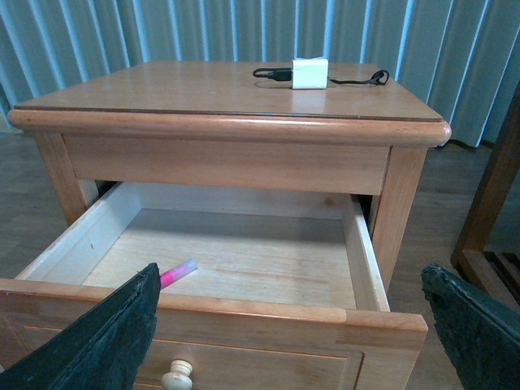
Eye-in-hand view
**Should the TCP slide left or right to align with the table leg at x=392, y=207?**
My answer: right.

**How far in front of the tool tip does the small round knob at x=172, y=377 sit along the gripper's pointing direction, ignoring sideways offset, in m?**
Still 0.078 m.

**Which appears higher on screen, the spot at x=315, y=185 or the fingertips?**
The spot at x=315, y=185 is higher in the shot.

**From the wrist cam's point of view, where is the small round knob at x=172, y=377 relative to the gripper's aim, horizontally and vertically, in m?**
Correction is 0.080 m to the left and 0.189 m down.

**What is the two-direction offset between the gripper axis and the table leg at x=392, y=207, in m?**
The alignment correction needed for the table leg at x=392, y=207 in the end effector's frame is 0.149 m to the right and 0.132 m down.

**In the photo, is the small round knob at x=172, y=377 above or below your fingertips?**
In the photo, the small round knob at x=172, y=377 is below the fingertips.

